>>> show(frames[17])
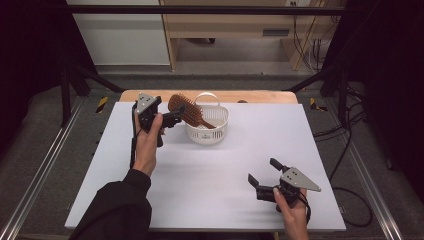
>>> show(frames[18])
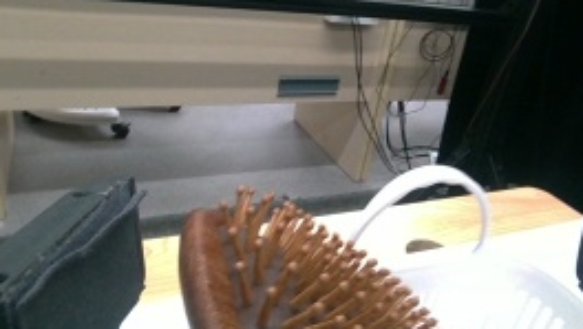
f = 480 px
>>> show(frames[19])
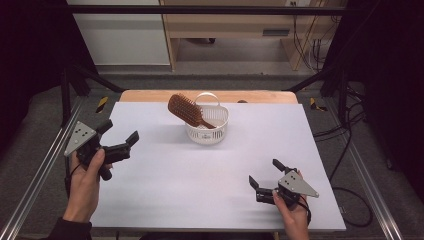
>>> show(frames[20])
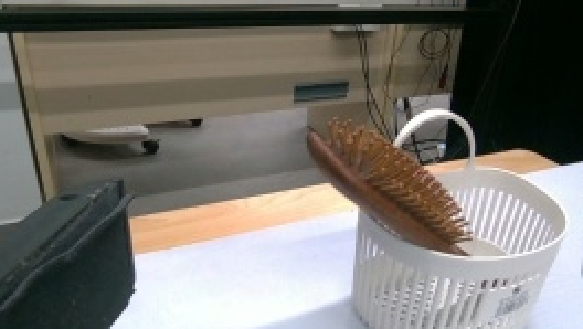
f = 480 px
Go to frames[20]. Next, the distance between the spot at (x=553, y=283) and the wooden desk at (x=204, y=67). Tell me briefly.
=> 4.0 feet or so.
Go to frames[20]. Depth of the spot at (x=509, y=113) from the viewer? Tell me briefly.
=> 5.1 feet, roughly.
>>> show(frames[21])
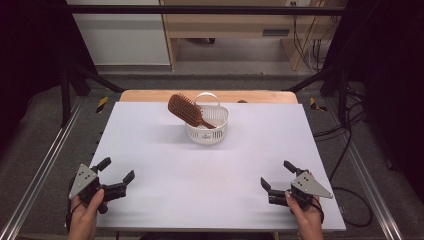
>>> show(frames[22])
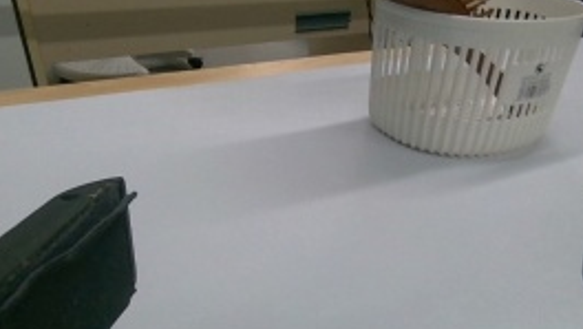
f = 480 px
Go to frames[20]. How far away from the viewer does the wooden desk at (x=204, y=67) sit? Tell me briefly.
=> About 4.8 feet.
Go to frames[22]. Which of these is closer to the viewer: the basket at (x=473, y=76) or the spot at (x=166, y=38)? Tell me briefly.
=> The basket at (x=473, y=76), by the look of it.
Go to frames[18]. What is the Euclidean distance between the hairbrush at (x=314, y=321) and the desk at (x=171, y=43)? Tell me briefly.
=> Around 4.1 feet.
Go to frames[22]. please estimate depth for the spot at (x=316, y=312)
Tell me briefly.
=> 0.7 feet.
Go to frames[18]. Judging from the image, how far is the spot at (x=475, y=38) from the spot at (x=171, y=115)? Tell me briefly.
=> Roughly 4.2 feet.
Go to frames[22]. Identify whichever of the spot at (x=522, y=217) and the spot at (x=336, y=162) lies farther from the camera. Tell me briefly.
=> The spot at (x=336, y=162) is further away.
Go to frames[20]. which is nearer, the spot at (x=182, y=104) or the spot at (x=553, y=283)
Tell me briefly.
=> The closer one is the spot at (x=553, y=283).
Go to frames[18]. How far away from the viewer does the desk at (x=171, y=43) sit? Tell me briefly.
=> 4.2 feet.
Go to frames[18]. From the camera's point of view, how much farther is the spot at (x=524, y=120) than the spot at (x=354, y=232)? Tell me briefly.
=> Just about 3.9 feet.
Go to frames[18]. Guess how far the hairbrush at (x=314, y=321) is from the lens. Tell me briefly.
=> About 0.5 feet from the camera.
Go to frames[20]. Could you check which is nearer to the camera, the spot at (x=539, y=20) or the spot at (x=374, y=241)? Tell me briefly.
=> The spot at (x=374, y=241).
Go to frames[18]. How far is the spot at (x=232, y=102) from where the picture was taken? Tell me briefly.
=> The depth is 4.8 feet.
